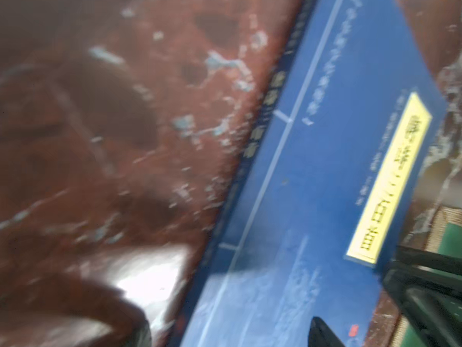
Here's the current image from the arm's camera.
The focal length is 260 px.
Q: Say the move that gets the fingers lined up with the cover at <299, 192>.
A: left by 3 centimetres, down by 3 centimetres
B: right by 3 centimetres, up by 3 centimetres
C: right by 3 centimetres, down by 3 centimetres
D: left by 3 centimetres, up by 3 centimetres
A: B
Q: Along the direction of approach, how far does the cover at <299, 192> lie ahead of the tips?
A: 2 centimetres
B: 4 centimetres
A: B
